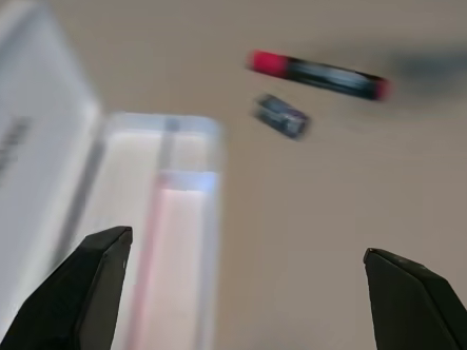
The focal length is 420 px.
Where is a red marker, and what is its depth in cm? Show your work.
Position in the image: (357, 83)
Opposite edges: (249, 59), (387, 90)
Size in the image = √((387 - 249)² + (90 - 59)²) = 141 px
Physical size ≈ 12.5 cm
Depth = focal length × physical size / size in the image = 420 × 12.5 / 141 = 37.2 cm
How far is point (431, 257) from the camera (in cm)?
23.6
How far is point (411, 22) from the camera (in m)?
0.425
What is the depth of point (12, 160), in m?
0.217
